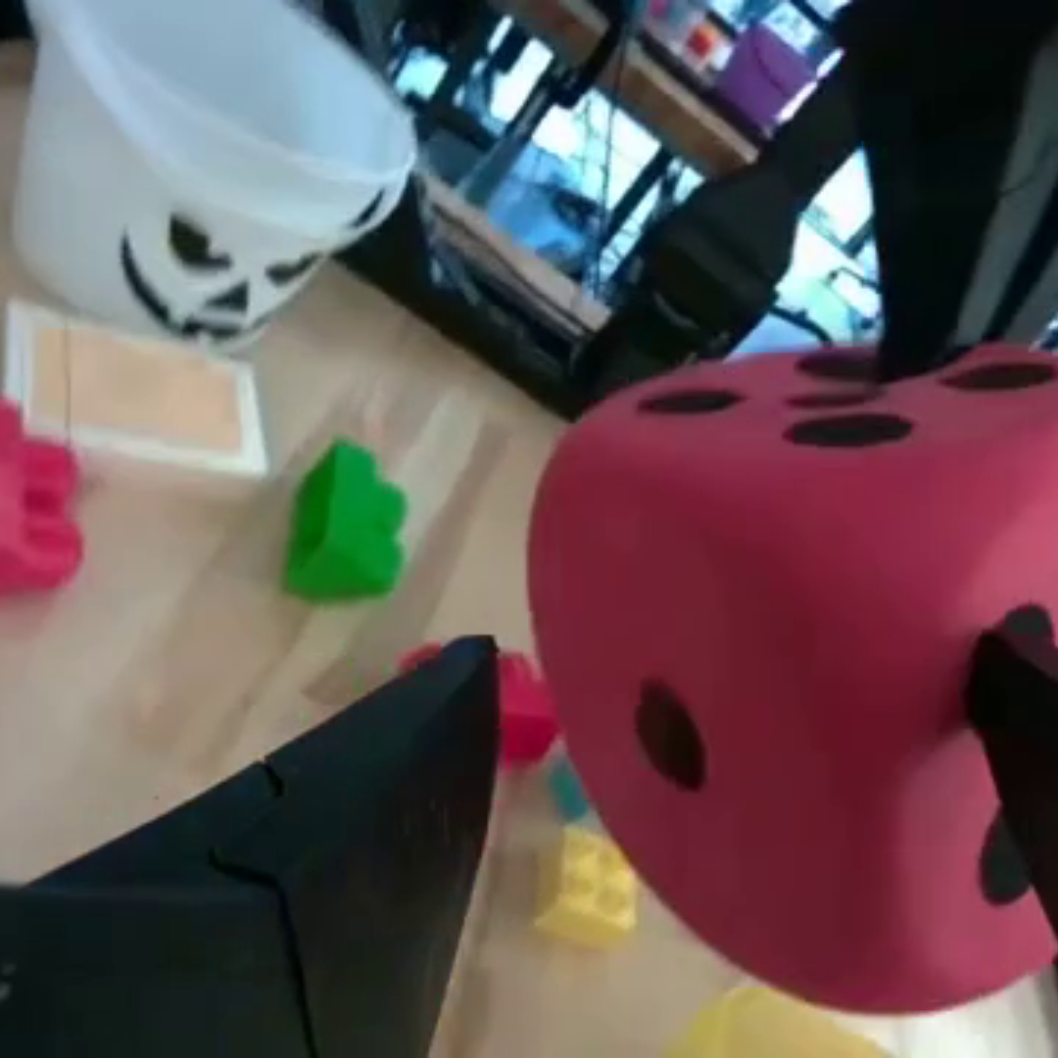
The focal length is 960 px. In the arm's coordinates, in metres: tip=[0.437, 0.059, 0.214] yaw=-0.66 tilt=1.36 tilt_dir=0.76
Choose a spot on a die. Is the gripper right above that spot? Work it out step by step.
Die: at (868, 636)
Going straight down, the gripper lands at: (765, 686)
Gap right in the picture ≈ 0.005 m
Gap up in the picture ≈ 0.001 m
Picture right, in the arm's axes = (cos(yaw), sin(yaw)) = (cos(-0.66), sin(-0.66)) = (0.790, -0.613)
Picture up, in the arm's axes = (-sin(yaw), cos(yaw)) = (0.613, 0.790)
Move = gap right × picture right + gap up × picture up = 0.005 × (0.790, -0.613) + 0.001 × (0.613, 0.790) = (0.005, -0.002) m
New position = tip + move = (0.437, 0.059) + (0.005, -0.002) = (0.442, 0.057) m
Length of the move = √(0.005² + (-0.002)²) = 0.005 m
Lined up (within 0.02 m)? 0.005 < 0.02, so yes
